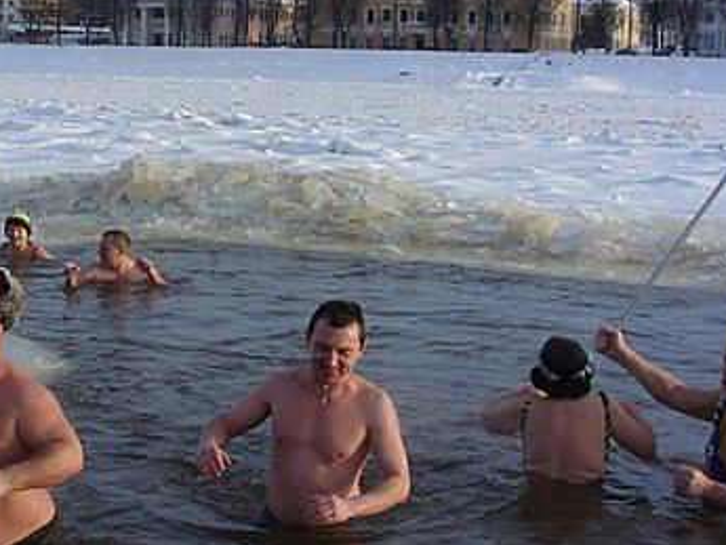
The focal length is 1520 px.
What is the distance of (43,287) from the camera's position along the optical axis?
10.9 m

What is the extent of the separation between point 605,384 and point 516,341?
857 millimetres

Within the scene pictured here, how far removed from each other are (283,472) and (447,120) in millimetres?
21023

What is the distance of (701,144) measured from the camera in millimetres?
21666

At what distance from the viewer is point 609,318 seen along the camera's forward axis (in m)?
10.1

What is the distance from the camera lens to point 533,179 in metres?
16.8

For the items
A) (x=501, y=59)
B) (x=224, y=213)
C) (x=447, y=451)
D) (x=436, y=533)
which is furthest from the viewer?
(x=501, y=59)

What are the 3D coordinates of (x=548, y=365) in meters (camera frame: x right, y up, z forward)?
(0.75, -0.38, 6.38)

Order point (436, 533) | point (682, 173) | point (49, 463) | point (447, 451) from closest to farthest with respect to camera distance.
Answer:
point (49, 463) → point (436, 533) → point (447, 451) → point (682, 173)

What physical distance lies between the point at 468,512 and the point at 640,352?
3369mm

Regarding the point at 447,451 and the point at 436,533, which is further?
the point at 447,451

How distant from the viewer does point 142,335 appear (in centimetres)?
919

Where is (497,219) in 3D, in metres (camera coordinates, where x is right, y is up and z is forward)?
(1.17, 0.46, 13.53)

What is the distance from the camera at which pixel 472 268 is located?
39.8 feet

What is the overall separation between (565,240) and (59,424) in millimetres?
8589

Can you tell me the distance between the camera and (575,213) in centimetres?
1366

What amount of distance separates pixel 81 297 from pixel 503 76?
35.5 meters

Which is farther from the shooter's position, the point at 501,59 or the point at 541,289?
the point at 501,59

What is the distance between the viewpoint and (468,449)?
692 cm

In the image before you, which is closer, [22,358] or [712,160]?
[22,358]

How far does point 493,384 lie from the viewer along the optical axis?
27.0 ft

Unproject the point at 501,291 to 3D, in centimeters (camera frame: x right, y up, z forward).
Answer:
(99, -13, 1110)

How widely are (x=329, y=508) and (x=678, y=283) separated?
674 centimetres
